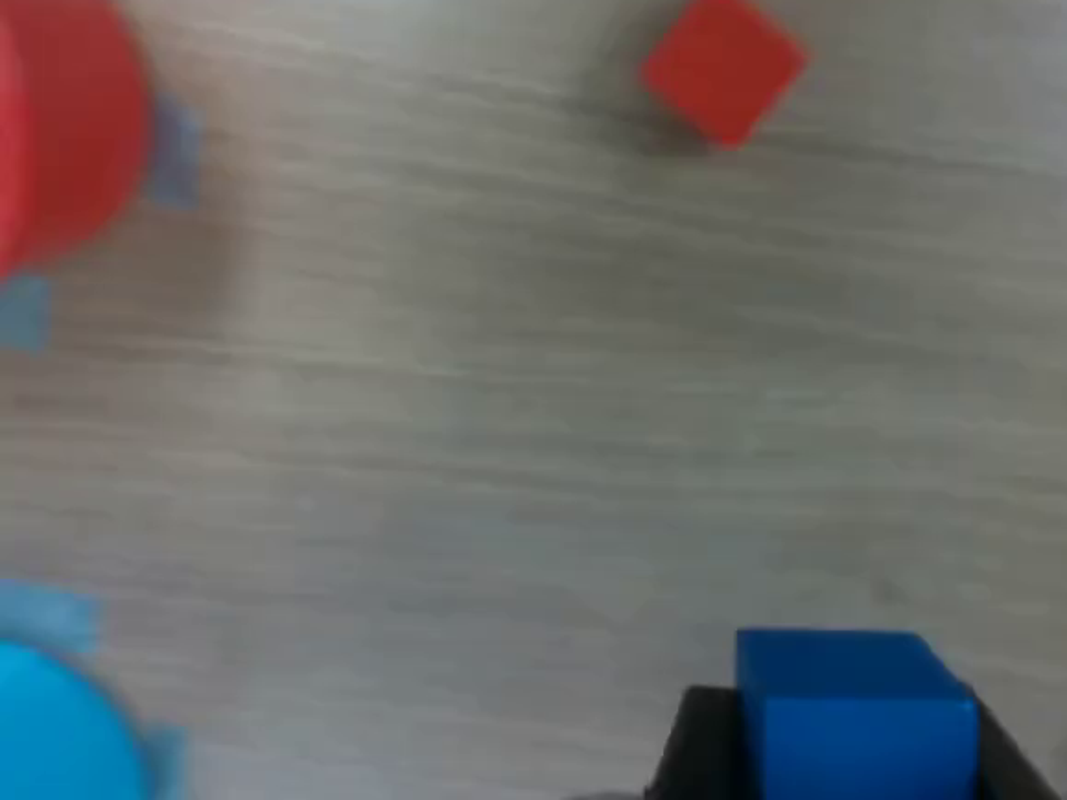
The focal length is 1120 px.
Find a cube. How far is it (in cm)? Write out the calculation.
Position in the image: (723, 63)
Opposite edges: (683, 115), (764, 15)
Size in the image = sqrt((764 - 683)^2 + (115 - 15)^2) = 129 px
Physical size ≈ 2.5 cm
Distance = focal length * physical size / size in the image = 1120 * 2.5 / 129 = 21.7 cm
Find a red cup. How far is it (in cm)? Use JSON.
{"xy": [76, 98], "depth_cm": 21.6}
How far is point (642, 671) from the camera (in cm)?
29.5
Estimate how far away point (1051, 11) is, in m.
0.248
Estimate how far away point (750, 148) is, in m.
0.258
